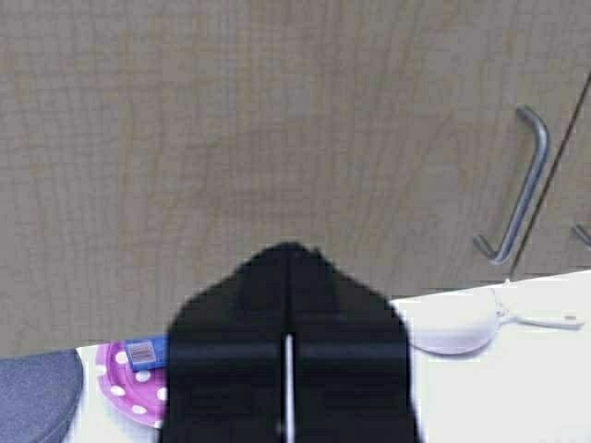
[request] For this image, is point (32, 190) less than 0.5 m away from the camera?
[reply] Yes
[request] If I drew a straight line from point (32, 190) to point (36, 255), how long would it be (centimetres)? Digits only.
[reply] 4.1
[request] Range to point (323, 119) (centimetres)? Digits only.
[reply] 31.4
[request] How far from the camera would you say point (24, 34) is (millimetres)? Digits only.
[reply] 252
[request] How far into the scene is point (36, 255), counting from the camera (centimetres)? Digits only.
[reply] 32.3
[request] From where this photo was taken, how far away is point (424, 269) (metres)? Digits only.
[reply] 0.406
